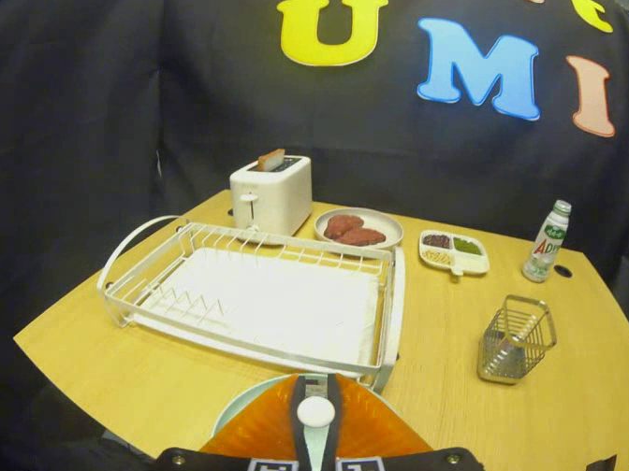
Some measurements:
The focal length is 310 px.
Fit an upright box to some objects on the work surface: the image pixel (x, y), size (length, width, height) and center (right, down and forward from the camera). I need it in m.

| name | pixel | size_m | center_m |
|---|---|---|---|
| white dish rack | [295, 304] | [0.539, 0.349, 0.064] | [-0.133, 0.078, 0.498] |

